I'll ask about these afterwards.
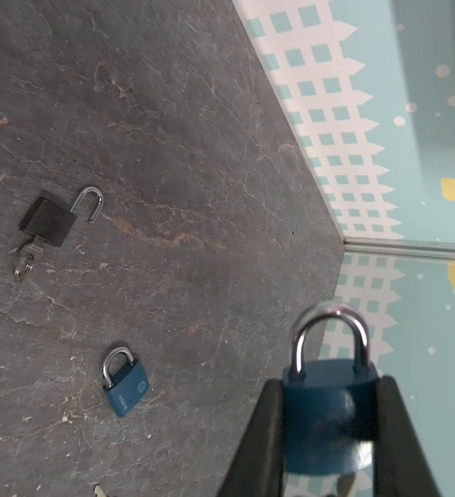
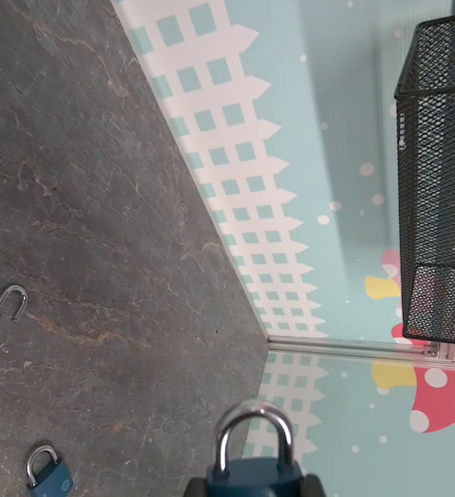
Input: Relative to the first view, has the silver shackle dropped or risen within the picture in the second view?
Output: dropped
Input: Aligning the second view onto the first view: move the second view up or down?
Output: up
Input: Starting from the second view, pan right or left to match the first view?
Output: left
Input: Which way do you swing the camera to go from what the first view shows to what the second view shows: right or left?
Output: right
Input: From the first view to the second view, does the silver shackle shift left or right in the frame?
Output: left
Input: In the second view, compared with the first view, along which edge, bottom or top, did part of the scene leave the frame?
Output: bottom
